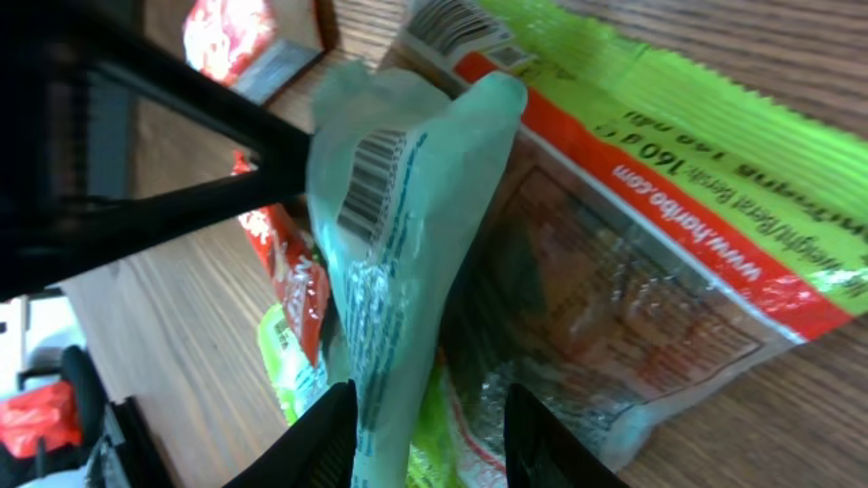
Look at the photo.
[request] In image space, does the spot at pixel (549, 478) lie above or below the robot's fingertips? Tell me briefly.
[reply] The spot at pixel (549, 478) appears below the robot's fingertips in the photo.
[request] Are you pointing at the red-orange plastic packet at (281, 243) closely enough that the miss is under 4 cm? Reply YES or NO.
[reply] NO
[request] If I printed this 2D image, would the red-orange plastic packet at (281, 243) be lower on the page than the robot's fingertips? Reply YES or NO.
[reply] NO.
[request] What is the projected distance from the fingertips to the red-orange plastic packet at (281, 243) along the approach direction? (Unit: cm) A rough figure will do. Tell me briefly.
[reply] The axial distance from the jaws to the red-orange plastic packet at (281, 243) is 7 cm.
